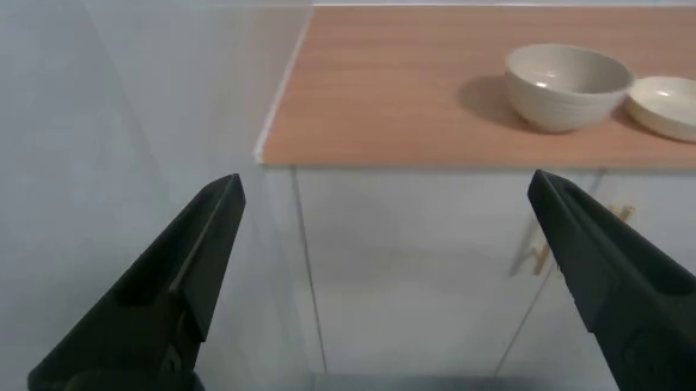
What's the distance from my viewpoint to the surface at (410, 225)?
Options: 259 millimetres | 1216 millimetres | 2636 millimetres | 561 millimetres
=> 561 millimetres
How far does the surface at (513, 22) sit from the surface at (423, 217)?
Options: 744 millimetres | 1479 millimetres | 527 millimetres | 1049 millimetres
=> 527 millimetres
What depth would a depth sensor at the camera report for the surface at (251, 171)?
Options: 452 millimetres | 257 millimetres
=> 452 millimetres
If you measured from the camera, would the surface at (423, 217) or the surface at (249, 231) be closer?
Options: the surface at (249, 231) | the surface at (423, 217)
=> the surface at (249, 231)
Guess how far the surface at (513, 22) is from the lens.
Options: 805 millimetres | 1605 millimetres
=> 805 millimetres
Measure how far the surface at (249, 231) and the surface at (361, 68) are from each other.
Options: 512 millimetres | 336 millimetres | 1189 millimetres | 780 millimetres
=> 336 millimetres
How far is the surface at (361, 68) from where the picture was taken?
Options: 632 millimetres | 912 millimetres
=> 632 millimetres
The surface at (334, 305) and the surface at (410, 225): distance?
Options: 547 millimetres | 260 millimetres
=> 260 millimetres
